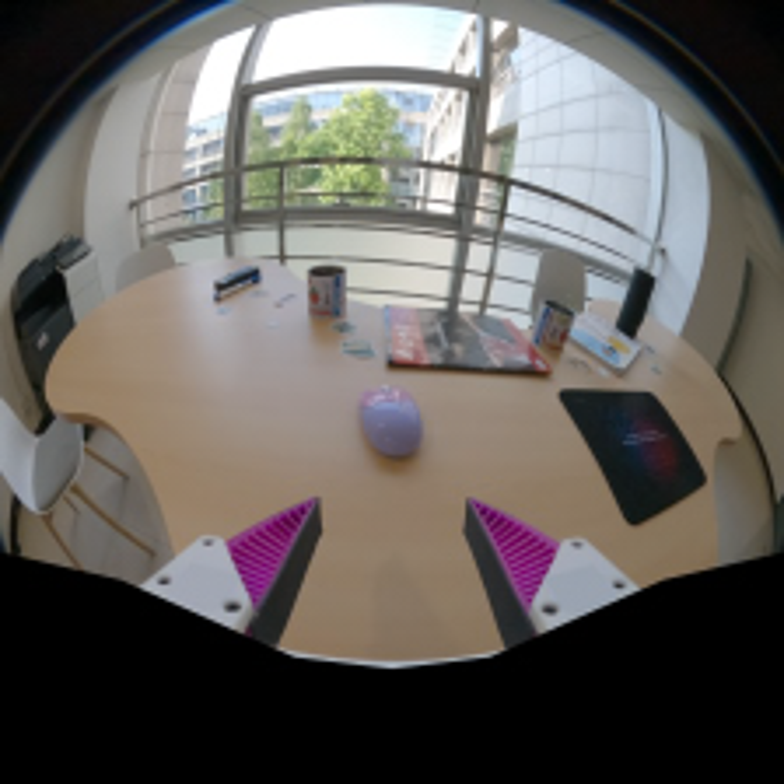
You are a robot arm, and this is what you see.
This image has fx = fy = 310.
Q1. Can you tell whether the small pale mouse located at (390,414) is broader than 83 millimeters? Reply YES or NO.
A1. NO

Q2. What's your best estimate of how long the small pale mouse located at (390,414) is? Answer in millimeters.
A2. 82 millimeters

Q3. Estimate the true distance between the cup located at (554,323) and the small pale mouse located at (390,414). Answer in millimeters.
A3. 383 millimeters

Q4. Depth of the cup located at (554,323) from the viewer? Answer in millimeters.
A4. 498 millimeters

